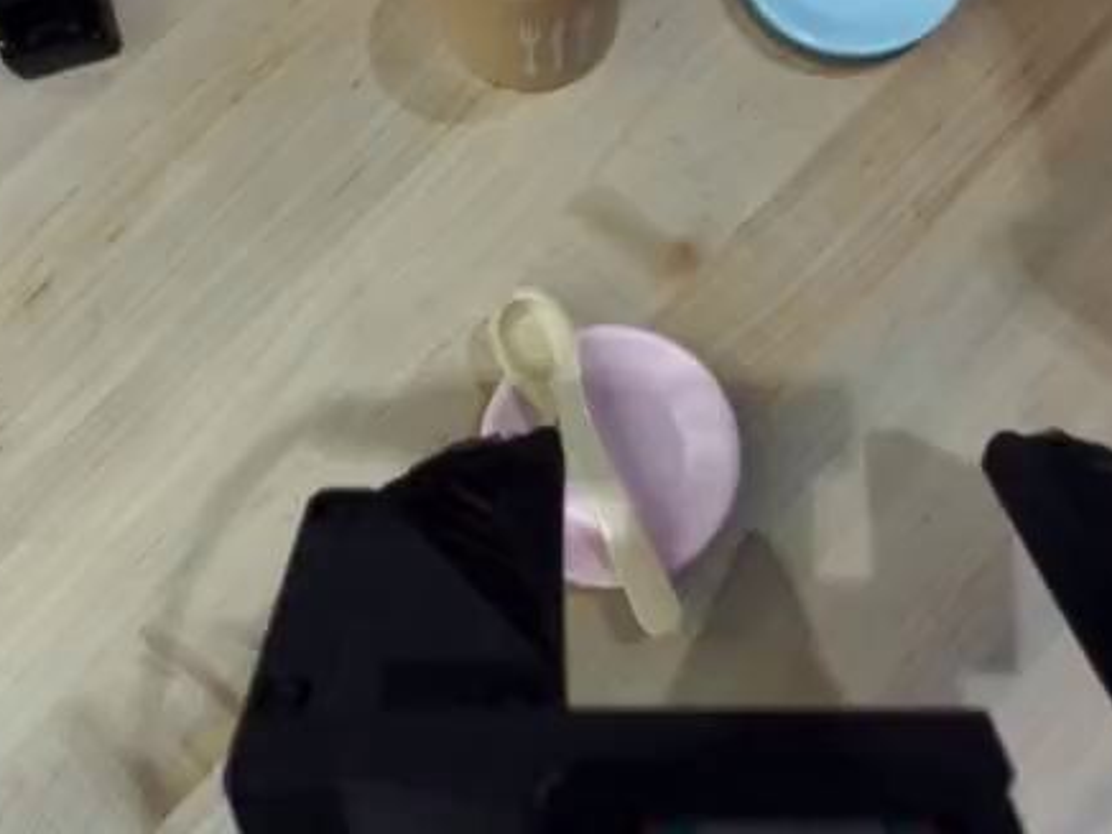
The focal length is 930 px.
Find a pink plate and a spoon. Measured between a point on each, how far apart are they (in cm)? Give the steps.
Pink plate: pixel (661, 411), depth: about 29.0 cm
Spoon: pixel (531, 327), depth: about 28.3 cm
Gap across the image: about 4.8 cm
Depth gap = 29.0 - 28.3 = 0.7 cm
Total distance = sqrt(gap across the image^2 + depth gap^2) = sqrt(4.8^2 + 0.7^2) = 4.9 cm
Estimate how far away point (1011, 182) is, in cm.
31.1
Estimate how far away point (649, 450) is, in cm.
28.9
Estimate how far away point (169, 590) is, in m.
0.282
